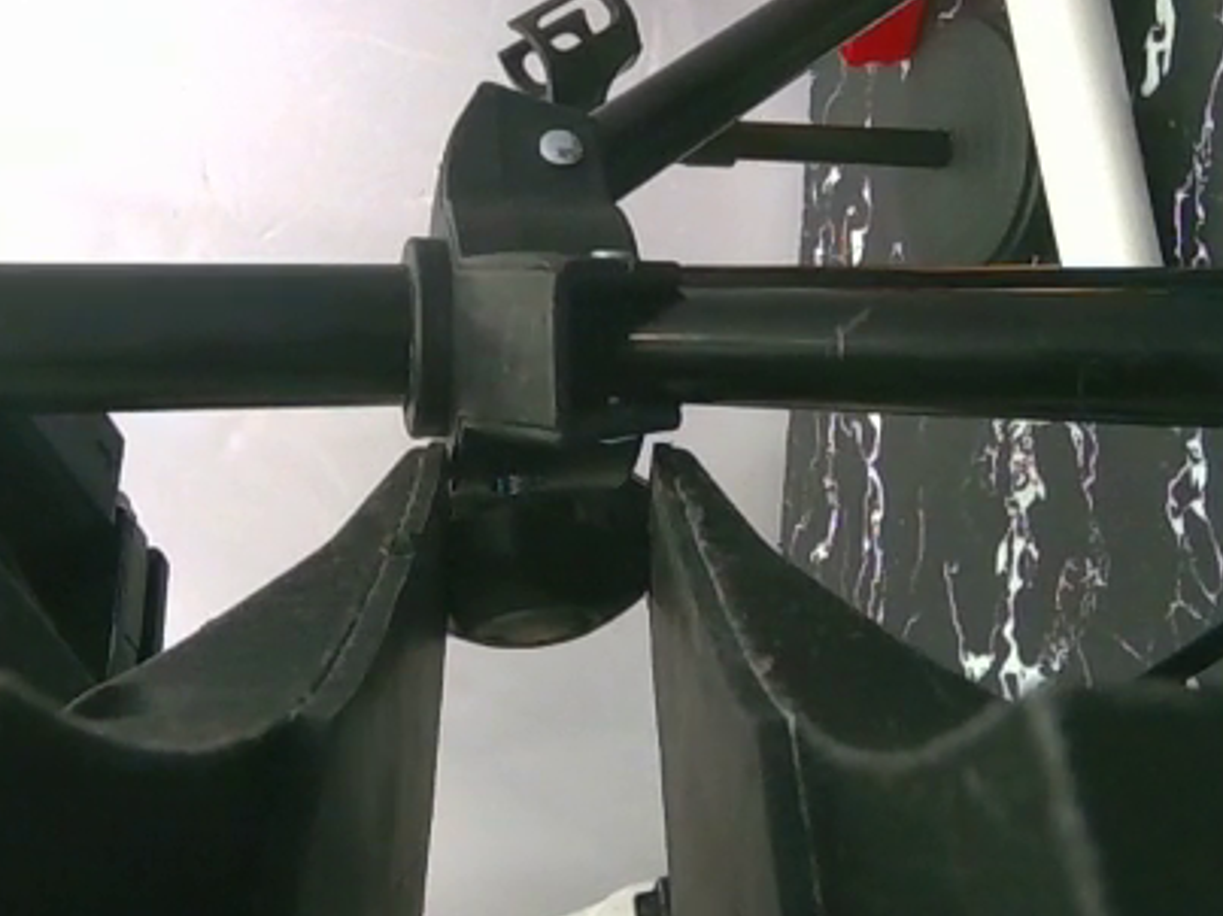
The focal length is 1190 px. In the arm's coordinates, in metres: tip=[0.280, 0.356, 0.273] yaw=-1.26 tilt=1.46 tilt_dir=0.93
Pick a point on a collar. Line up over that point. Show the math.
Collar: at (520, 344)
Where the gripper would land: (554, 479)
Error right in the picture ~ 0.019 m, after correcting for the viewing angle (in raw pixels, the point is left of the landing spot)
Error up in the picture ~ 0.016 m
Picture right, in the arm's axes = (cos(yaw), sin(yaw)) = (cos(-1.26), sin(-1.26)) = (0.306, -0.952)
Picture up, in the arm's axes = (-sin(yaw), cos(yaw)) = (0.952, 0.306)
Move = error right * picture right + error up * picture up = 0.019 * (0.306, -0.952) + 0.016 * (0.952, 0.306) = (0.021, -0.013) m
New position = tip + move = (0.280, 0.356) + (0.021, -0.013) = (0.301, 0.343) m
Length of the move = sqrt(0.021**2 + (-0.013)**2) = 0.025 m
Lined up before moving (within 0.02 m)? 0.025 >= 0.02, so no
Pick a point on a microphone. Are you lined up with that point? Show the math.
Microphone: at (1066, 37)
Where the gripper would land: (554, 479)
Error right in the picture ~ -0.213 m, after correcting for the viewing angle (in raw pixels, the point is right of the landing spot)
Error up in the picture ~ 0.141 m
Picture right, in the arm's axes = (cos(yaw), sin(yaw)) = (cos(-1.26), sin(-1.26)) = (0.306, -0.952)
Picture up, in the arm's axes = (-sin(yaw), cos(yaw)) = (0.952, 0.306)
Move = error right * picture right + error up * picture up = -0.213 * (0.306, -0.952) + 0.141 * (0.952, 0.306) = (0.069, 0.246) m
New position = tip + move = (0.280, 0.356) + (0.069, 0.246) = (0.349, 0.602) m
Length of the move = sqrt(0.069**2 + 0.246**2) = 0.255 m
Lined up (within 0.02 m)? 0.255 >= 0.02, so no
